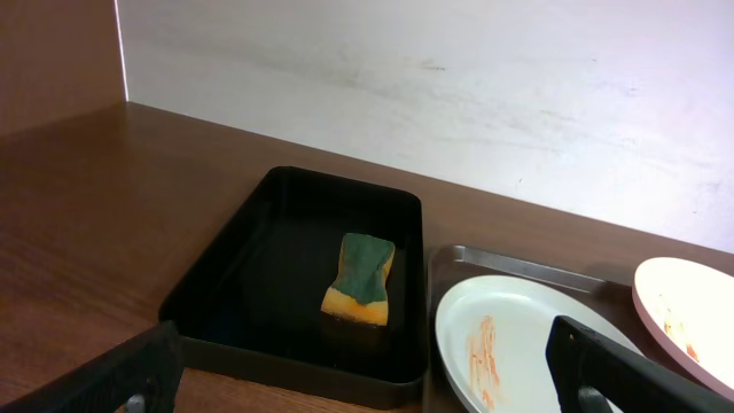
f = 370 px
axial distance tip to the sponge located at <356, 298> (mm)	175
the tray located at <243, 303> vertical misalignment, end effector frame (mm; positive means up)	-138
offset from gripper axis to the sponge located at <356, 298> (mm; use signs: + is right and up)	-10, -133
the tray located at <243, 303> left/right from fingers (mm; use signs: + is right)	-105
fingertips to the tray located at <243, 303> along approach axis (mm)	175
